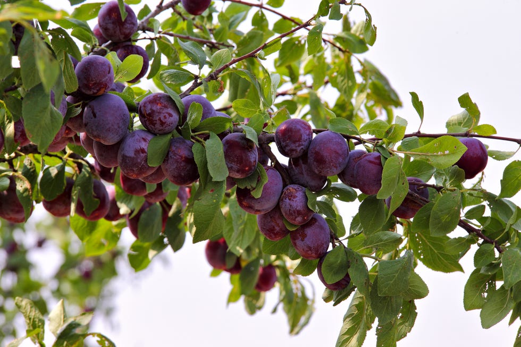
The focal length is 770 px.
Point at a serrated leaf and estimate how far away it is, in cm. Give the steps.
Position in the image: (439, 152)
Endpoints: (403, 152), (466, 149)
Span in pixels = sqrt((466 - 403)^2 + (152 - 149)^2) = 63 px
Actual span: about 4.9 cm
Depth = focal length * actual span / span in pixels = 770 * 4.9 / 63 = 59.9 cm
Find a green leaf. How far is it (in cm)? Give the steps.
Position in the image: (430, 244)
Endpoints: (414, 216), (447, 272)
Span in pixels = sqrt((447 - 414)^2 + (272 - 216)^2) = 65 px
Actual span: about 5.8 cm
Depth = focal length * actual span / span in pixels = 770 * 5.8 / 65 = 68.7 cm
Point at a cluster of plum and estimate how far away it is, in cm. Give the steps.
Position in the image: (314, 178)
Endpoints: (227, 186), (485, 165)
Span in pixels = sqrt((485 - 227)^2 + (186 - 165)^2) = 259 px
Actual span: about 20.6 cm
Depth = focal length * actual span / span in pixels = 770 * 20.6 / 259 = 61.2 cm
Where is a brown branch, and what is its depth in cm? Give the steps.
Position in the image: (242, 57)
Endpoints: (179, 95), (313, 18)
Span in pixels = sqrt((313 - 179)^2 + (95 - 18)^2) = 155 px
Actual span: about 13.2 cm
Depth = focal length * actual span / span in pixels = 770 * 13.2 / 155 = 65.6 cm
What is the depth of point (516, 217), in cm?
64.2
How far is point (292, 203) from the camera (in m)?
0.60
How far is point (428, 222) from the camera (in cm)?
63.5
